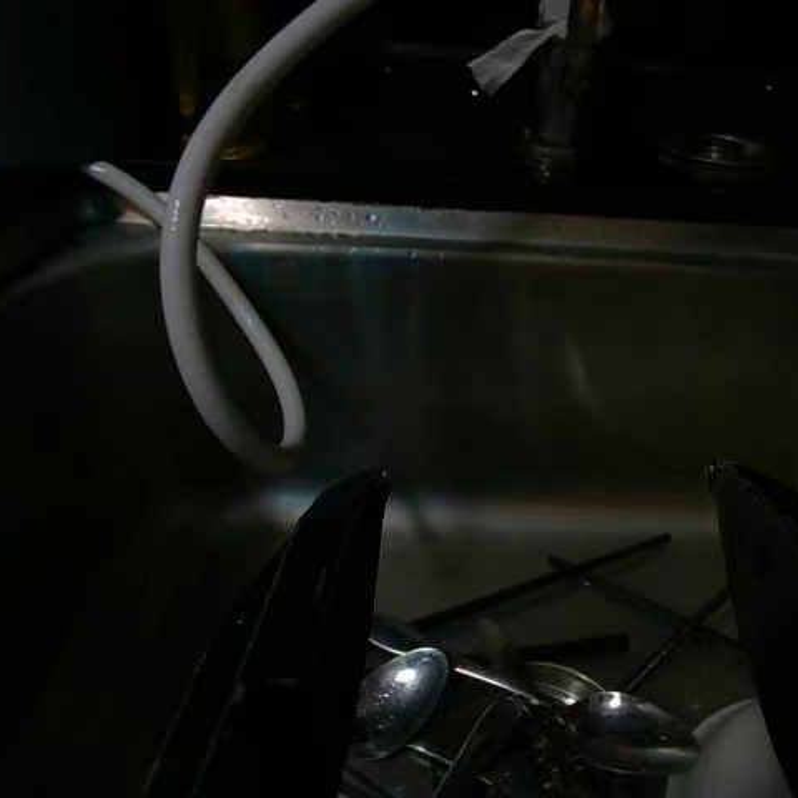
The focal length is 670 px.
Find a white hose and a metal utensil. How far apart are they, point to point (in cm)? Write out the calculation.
White hose: pixel (145, 200), depth ≈ 35.0 cm
Metal utensil: pixel (629, 735), depth ≈ 34.5 cm
Offset in the image plane ≈ 37.8 cm
Depth offset = 35.0 − 34.5 = 0.5 cm
Straight-line distance = √(offset in the image plane² + depth offset²) = √(37.8² + 0.5²) = 37.8 cm
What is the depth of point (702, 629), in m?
0.41
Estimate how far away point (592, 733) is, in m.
0.35
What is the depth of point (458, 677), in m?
0.37
